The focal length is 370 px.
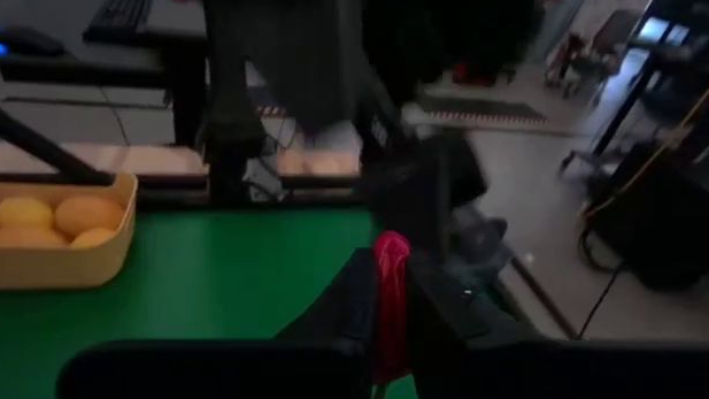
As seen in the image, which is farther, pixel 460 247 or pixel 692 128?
pixel 692 128

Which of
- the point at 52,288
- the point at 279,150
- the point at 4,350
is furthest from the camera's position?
the point at 279,150

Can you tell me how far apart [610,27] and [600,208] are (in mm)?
2924

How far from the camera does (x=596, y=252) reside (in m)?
2.124

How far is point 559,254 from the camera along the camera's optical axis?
2052 mm

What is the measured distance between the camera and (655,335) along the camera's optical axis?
1717 millimetres

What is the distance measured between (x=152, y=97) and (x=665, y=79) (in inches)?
131.09

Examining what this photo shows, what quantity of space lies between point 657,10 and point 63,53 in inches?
127.22

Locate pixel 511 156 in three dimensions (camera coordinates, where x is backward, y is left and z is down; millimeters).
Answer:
(-2874, -1204, -325)

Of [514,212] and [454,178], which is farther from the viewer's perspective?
[514,212]

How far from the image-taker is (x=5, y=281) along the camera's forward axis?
38.6 cm

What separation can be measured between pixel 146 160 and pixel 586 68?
16.045 ft

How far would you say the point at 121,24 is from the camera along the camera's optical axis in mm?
846

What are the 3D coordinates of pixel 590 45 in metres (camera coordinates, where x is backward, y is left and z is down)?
(-4.183, -2.641, -1.726)

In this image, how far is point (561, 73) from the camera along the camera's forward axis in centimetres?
440.6

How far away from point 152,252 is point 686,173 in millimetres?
2310

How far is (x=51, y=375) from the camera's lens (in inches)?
13.71

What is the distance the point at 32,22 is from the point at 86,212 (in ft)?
2.099

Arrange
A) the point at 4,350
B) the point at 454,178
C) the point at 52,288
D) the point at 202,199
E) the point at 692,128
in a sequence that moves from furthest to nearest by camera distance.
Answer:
1. the point at 692,128
2. the point at 202,199
3. the point at 52,288
4. the point at 4,350
5. the point at 454,178

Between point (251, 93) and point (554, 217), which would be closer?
point (251, 93)

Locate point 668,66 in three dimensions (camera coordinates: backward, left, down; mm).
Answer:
(-2385, -2005, -852)

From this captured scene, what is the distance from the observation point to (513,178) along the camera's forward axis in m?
2.619

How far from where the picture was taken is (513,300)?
0.526 meters
